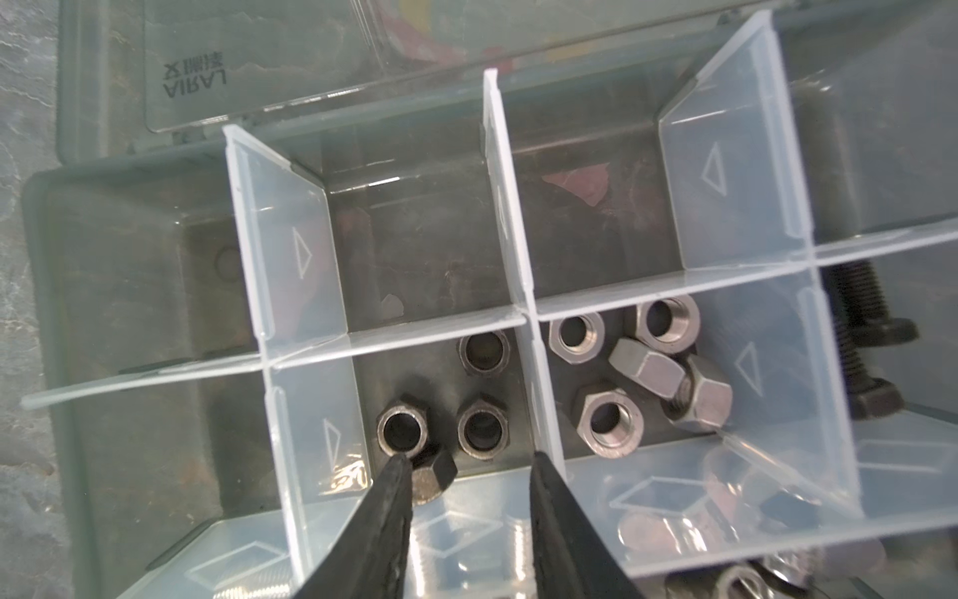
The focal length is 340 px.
If the silver hex nut located at [650, 369] and the dark nut located at [480, 421] were packed into a tray keeping their left-to-right order from the photo, which end would the dark nut located at [480, 421] go in, right or left?
left
If you flipped this picture across its horizontal axis, on which side of the silver hex nut located at [650, 369] would the dark nut located at [480, 421] be: right or left?
left
